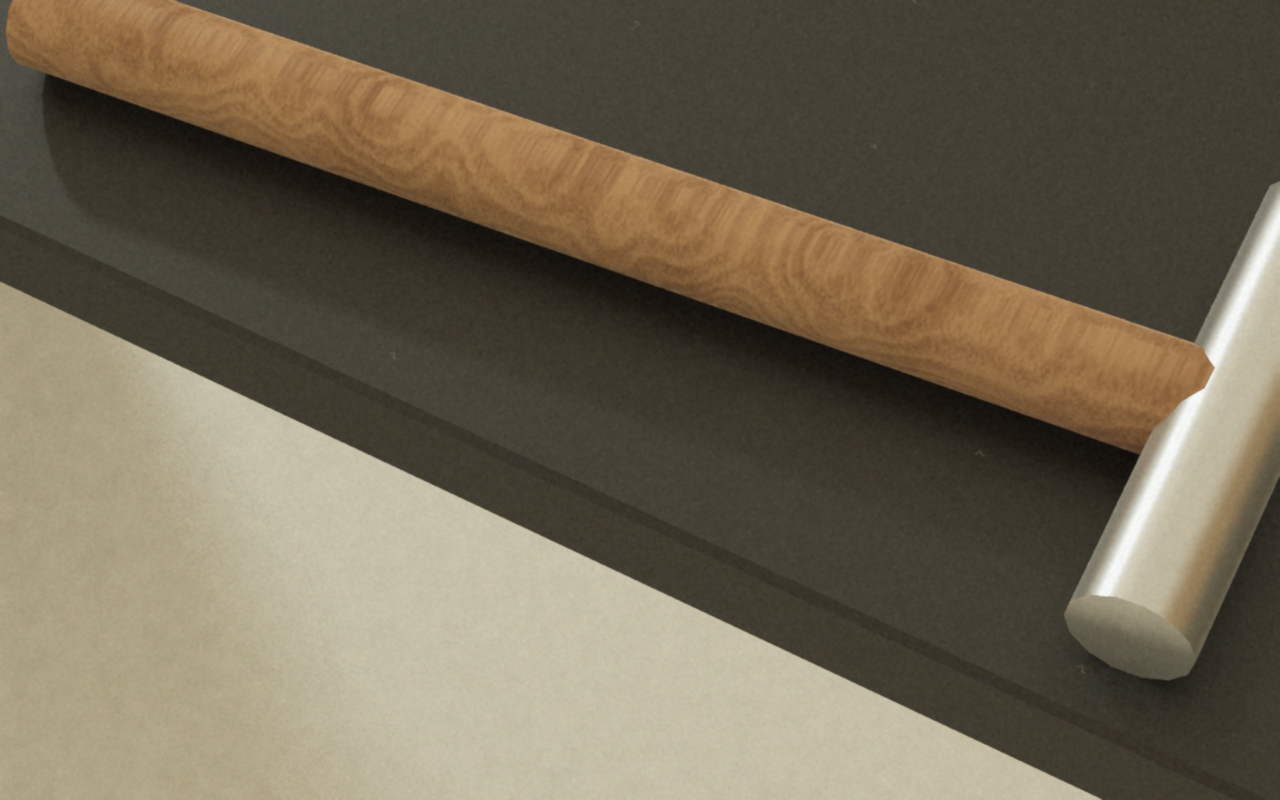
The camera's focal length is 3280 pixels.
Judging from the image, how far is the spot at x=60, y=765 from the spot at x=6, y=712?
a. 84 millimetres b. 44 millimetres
b.
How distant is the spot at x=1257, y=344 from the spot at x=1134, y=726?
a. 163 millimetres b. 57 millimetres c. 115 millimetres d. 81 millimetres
d.
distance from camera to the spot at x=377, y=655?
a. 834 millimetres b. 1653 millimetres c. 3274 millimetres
b.
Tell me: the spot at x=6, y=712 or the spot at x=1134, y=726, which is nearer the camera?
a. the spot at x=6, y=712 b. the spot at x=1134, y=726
b.
